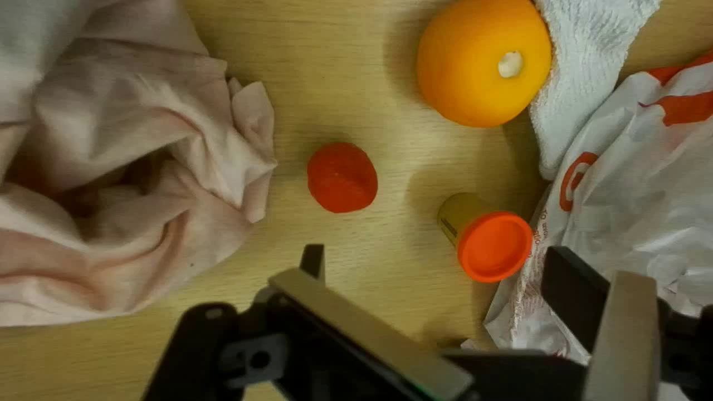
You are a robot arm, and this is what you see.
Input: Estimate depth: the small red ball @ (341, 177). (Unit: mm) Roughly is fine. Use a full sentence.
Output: From the viewpoint of this photo, the small red ball @ (341, 177) is 237 millimetres away.
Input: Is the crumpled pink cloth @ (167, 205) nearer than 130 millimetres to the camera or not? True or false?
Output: False
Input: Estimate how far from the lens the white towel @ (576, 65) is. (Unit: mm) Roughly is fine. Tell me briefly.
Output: The depth at the white towel @ (576, 65) is 245 millimetres.
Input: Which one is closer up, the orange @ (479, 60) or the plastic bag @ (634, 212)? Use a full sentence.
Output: Checking the orange @ (479, 60) against the plastic bag @ (634, 212), the one with less depth is the orange.
